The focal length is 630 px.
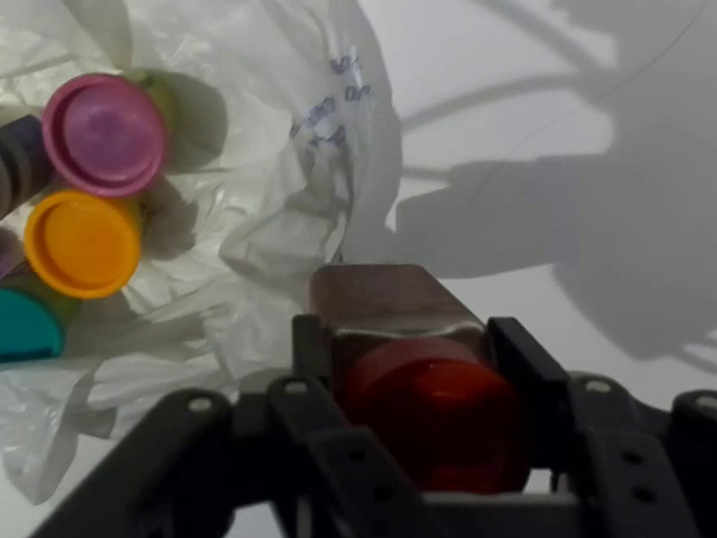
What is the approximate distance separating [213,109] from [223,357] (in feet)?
0.379

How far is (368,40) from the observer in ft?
0.939

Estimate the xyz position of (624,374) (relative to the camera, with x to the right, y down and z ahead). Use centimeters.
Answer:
(14.6, 5.9, 37.0)

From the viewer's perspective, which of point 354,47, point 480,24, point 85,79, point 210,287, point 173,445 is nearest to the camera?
point 173,445

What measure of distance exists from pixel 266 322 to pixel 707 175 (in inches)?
8.77

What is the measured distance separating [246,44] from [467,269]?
0.164 metres

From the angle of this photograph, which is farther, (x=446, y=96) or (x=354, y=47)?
(x=446, y=96)

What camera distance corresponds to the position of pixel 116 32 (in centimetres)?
24.8

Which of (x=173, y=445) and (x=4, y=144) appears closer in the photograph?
(x=173, y=445)

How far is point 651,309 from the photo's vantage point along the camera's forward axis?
0.353 meters

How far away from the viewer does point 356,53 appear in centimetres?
28.4

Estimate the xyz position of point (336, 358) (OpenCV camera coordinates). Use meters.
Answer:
(-0.005, 0.021, 0.149)

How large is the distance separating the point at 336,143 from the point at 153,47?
9.1cm

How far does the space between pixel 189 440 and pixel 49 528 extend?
0.086ft

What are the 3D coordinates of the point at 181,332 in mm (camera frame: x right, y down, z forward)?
(-89, 32, 311)

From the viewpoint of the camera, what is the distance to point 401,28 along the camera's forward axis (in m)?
0.287

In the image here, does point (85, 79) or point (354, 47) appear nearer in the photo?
point (85, 79)

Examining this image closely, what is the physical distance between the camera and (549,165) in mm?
317

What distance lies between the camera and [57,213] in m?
0.264

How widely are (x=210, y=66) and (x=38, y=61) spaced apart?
0.246ft

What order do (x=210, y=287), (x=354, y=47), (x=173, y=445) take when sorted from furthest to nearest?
(x=210, y=287)
(x=354, y=47)
(x=173, y=445)

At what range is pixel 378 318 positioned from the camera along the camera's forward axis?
6.23 inches

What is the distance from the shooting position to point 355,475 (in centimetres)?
9.2
